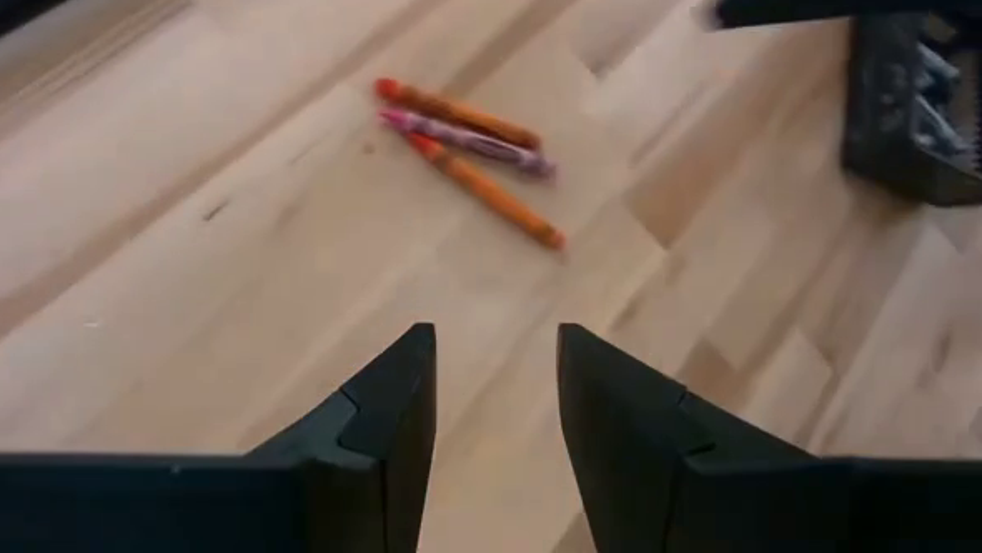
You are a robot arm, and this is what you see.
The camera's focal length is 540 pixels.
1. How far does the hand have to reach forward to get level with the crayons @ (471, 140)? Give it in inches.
6.8 in
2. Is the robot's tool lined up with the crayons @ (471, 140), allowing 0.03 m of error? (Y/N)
Y
